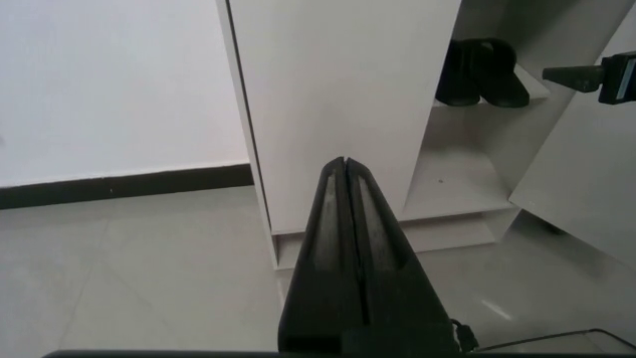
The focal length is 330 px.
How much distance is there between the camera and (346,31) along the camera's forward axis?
348mm

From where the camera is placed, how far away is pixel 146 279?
664mm

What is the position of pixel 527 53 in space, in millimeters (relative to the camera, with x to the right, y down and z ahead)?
(363, -216, 561)

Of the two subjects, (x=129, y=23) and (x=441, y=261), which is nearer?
(x=129, y=23)

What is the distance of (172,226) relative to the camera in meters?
0.733

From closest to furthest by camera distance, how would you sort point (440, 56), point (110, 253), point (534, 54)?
point (440, 56), point (534, 54), point (110, 253)

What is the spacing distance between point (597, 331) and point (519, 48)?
0.547 meters

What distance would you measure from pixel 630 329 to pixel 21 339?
113.9cm

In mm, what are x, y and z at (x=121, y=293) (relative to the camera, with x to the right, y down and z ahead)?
(-393, 228, 645)

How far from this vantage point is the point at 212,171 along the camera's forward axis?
76.6 centimetres

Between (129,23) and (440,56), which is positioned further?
(129,23)

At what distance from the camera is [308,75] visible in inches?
14.75

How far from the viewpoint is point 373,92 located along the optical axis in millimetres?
404

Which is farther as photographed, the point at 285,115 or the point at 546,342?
the point at 546,342

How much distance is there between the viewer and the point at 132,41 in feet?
1.867

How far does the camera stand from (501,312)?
0.629 metres

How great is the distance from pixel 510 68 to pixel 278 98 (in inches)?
15.02

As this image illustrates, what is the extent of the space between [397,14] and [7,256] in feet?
2.910

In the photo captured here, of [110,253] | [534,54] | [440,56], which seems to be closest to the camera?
[440,56]

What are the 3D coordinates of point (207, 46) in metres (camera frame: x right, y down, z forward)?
(-0.198, -0.237, 0.588)

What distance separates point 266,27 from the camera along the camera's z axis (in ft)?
1.084

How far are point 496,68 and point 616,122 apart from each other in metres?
0.175

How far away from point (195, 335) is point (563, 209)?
0.694 meters
